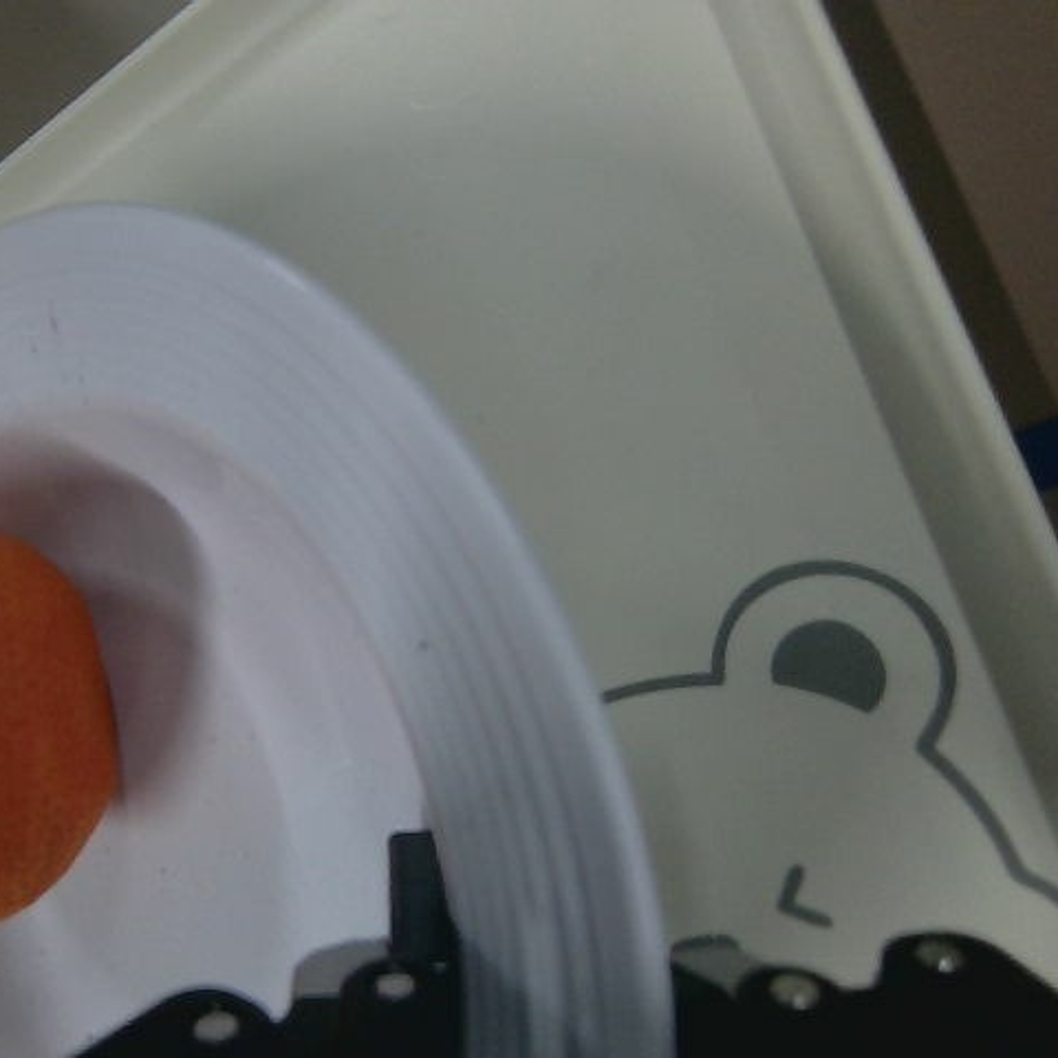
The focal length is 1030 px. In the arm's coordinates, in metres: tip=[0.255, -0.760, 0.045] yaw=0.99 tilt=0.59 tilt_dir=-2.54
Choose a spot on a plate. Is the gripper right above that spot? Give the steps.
Plate: pixel (342, 662)
Spot straight below the gripper: (454, 898)
Error right in the image: about -0.018 m
Error up in the image: about 0.036 m
Image right, in the arm's axes = (cos(yaw), sin(yaw)) = (cos(0.99), sin(0.99)) = (0.549, 0.836)
Image up, in the arm's axes = (-sin(yaw), cos(yaw)) = (-0.836, 0.549)
Move = error right * image right + error up * image up = -0.018 * (0.549, 0.836) + 0.036 * (-0.836, 0.549) = (-0.040, 0.005) m
New position = tip + move = (0.255, -0.760) + (-0.040, 0.005) = (0.215, -0.755) m
Distance to move = sqrt((-0.040)^2 + 0.005^2) = 0.040 m
Lined up (within 0.02 m)? 0.040 >= 0.02, so no
